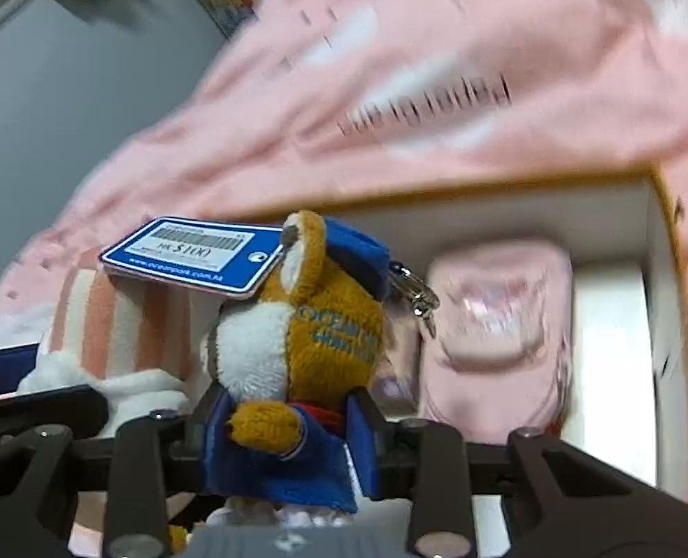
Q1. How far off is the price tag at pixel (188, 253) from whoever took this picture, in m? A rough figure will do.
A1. 0.15m.

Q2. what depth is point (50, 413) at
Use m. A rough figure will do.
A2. 0.14m.

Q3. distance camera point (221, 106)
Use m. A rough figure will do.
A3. 0.62m.

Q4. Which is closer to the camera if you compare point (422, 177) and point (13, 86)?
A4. Point (422, 177).

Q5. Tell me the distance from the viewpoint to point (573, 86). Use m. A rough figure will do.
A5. 0.40m.

